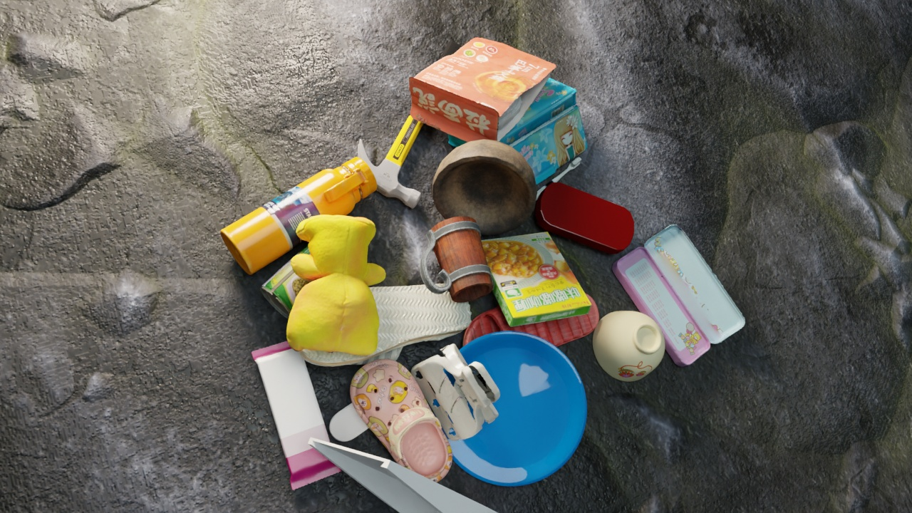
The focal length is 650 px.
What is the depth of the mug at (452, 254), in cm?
98.9
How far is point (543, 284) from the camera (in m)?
1.008
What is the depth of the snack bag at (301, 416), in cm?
91.0
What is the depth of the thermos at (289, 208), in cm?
96.0
